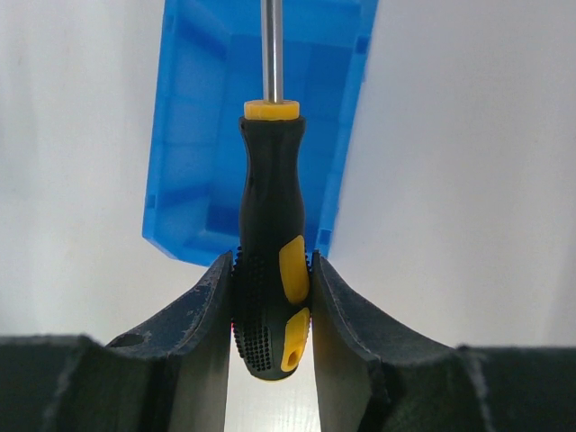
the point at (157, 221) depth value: 31 cm
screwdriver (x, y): (272, 198)
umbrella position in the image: No umbrella in view
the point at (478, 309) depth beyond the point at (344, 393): 31 cm
